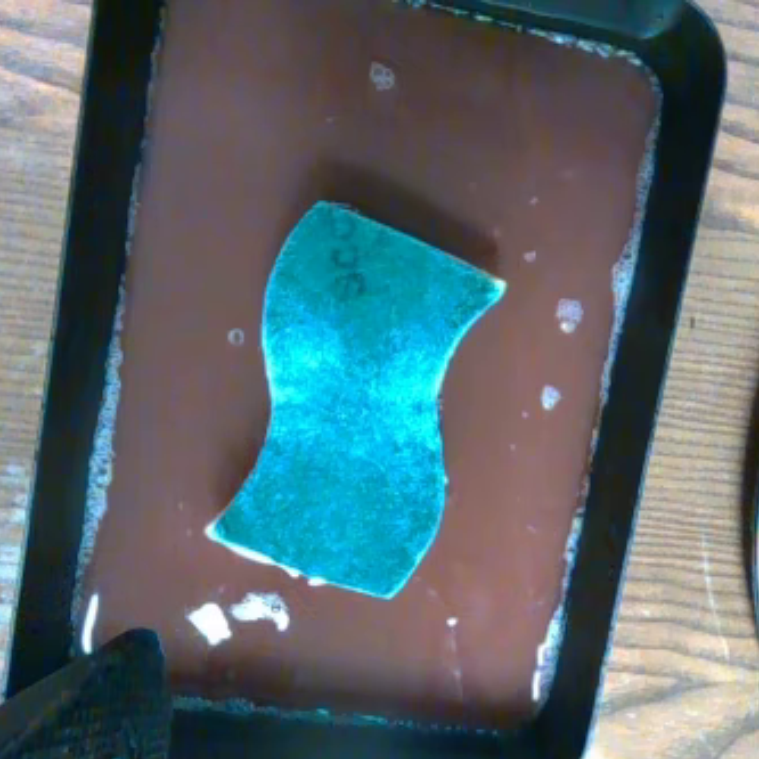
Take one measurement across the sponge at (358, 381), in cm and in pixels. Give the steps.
Actual size ~ 11.6 cm
Endpoints: (305, 574), (400, 234)
Size in pixels = sqrt((400 - 305)**2 + (574 - 234)**2) = 353 px
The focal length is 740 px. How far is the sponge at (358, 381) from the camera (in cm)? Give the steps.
Distance from the camera = focal length * actual size / size in pixels = 740 * 11.6 / 353 = 24.3 cm
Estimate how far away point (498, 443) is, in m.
0.272
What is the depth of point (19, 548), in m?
0.255
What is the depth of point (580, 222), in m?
0.267
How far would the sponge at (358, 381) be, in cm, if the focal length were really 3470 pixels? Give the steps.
Distance from the camera = focal length * actual size / size in pixels = 3470 * 11.6 / 353 = 114.0 cm
